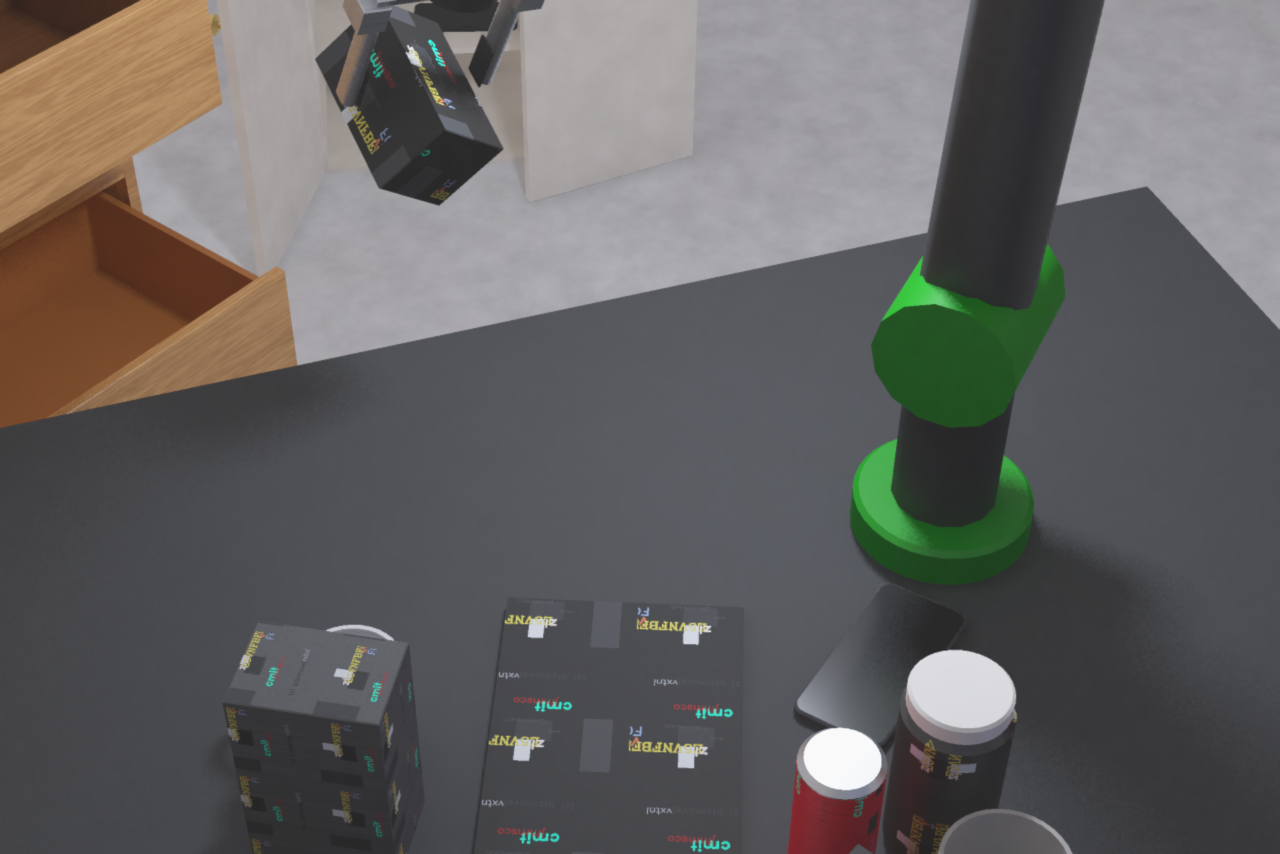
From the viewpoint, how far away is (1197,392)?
5.343 ft

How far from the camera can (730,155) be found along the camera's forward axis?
299.7 centimetres

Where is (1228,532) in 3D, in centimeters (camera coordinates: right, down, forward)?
(44.1, 7.9, 151.0)

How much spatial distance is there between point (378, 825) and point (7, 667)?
335mm

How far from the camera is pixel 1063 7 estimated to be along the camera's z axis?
1.17 meters

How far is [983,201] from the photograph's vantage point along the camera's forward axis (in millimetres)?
1269

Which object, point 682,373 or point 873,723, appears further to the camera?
point 682,373

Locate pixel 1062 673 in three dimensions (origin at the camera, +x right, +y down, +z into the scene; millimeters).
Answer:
(295, 172, 1404)

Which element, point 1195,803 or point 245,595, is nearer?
point 1195,803

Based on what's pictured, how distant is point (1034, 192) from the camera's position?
4.147ft

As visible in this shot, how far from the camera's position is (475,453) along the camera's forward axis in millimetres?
1566

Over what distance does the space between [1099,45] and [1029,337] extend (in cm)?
203.5

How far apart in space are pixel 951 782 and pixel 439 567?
0.44 meters

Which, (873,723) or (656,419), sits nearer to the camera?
(873,723)

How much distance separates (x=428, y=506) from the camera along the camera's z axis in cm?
152.2

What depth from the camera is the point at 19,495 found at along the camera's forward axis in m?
1.53

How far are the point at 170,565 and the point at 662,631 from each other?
366 millimetres

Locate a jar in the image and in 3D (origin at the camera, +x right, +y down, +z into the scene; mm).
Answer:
(947, 748), at (182, 190, 1193)
